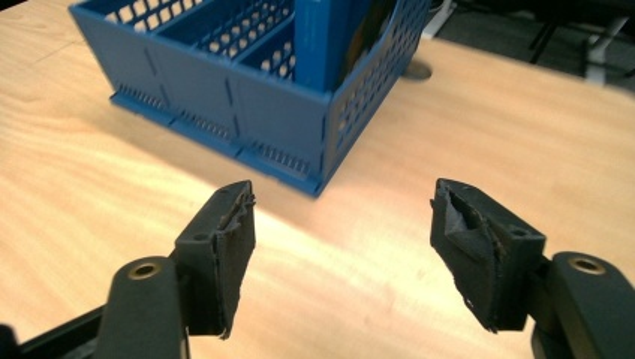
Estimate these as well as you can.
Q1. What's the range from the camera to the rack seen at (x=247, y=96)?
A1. ~23.9 centimetres

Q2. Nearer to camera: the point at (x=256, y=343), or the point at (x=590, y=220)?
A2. the point at (x=256, y=343)

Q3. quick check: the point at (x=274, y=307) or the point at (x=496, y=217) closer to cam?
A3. the point at (x=496, y=217)

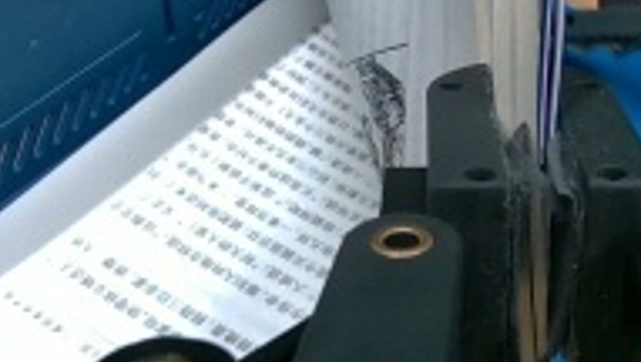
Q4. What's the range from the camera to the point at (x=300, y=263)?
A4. ~21.7 centimetres

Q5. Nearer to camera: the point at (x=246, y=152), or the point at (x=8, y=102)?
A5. the point at (x=8, y=102)

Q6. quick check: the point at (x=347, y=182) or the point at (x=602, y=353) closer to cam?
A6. the point at (x=602, y=353)

